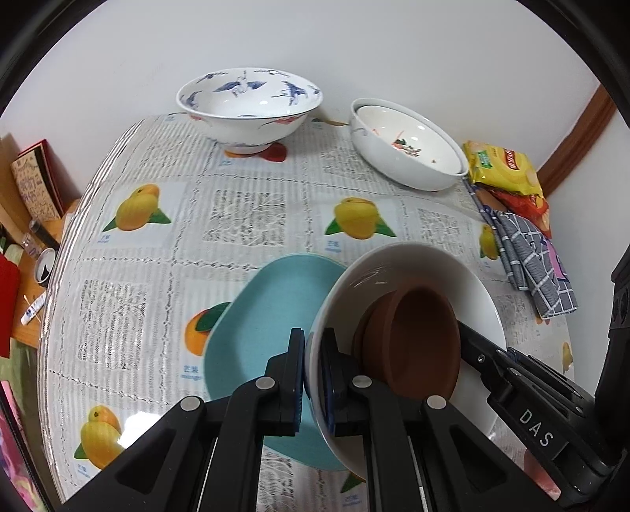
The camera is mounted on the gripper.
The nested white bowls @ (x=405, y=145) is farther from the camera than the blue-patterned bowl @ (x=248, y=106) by 6.6 cm.
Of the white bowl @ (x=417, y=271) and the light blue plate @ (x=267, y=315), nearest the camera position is the white bowl.
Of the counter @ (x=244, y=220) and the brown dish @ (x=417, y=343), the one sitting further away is the counter.
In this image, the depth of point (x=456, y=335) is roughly 12.0 cm.
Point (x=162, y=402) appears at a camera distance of 14.5 cm.
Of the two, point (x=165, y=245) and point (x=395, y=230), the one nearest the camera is point (x=165, y=245).
